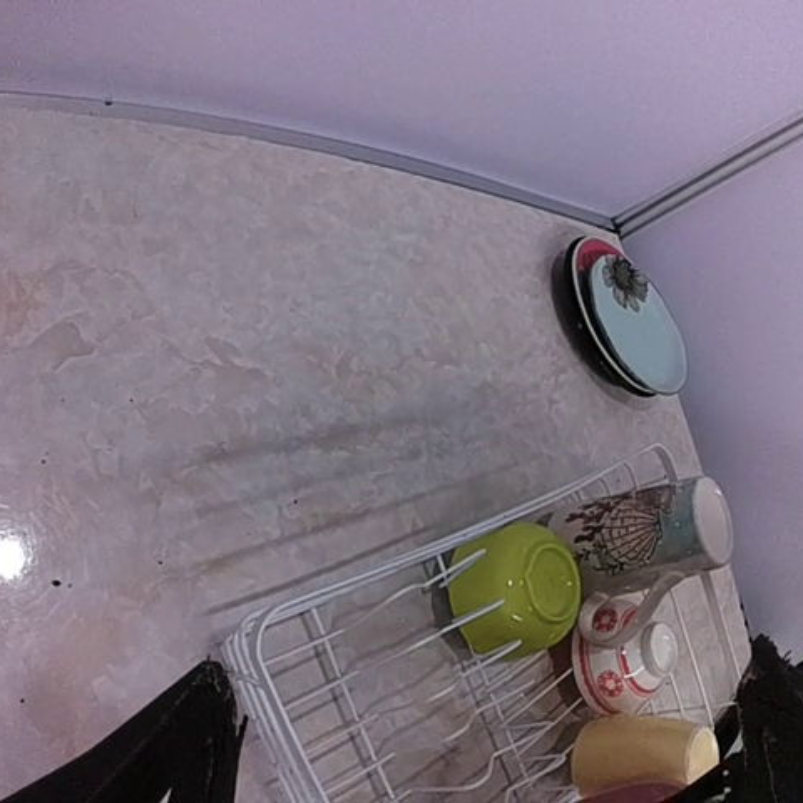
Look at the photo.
Could you estimate how far the rack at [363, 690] is from the camera? The rack sits 35.8 cm from the camera.
Want to know: the lime-green bowl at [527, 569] or the tall cream printed mug, nearer the gripper tips? Between the lime-green bowl and the tall cream printed mug, the closer to the fingers is the lime-green bowl.
Lateral shift needed to align the end effector with the rack? Centering the tool tip on the rack calls for a sideways translation of 7.7 cm left.
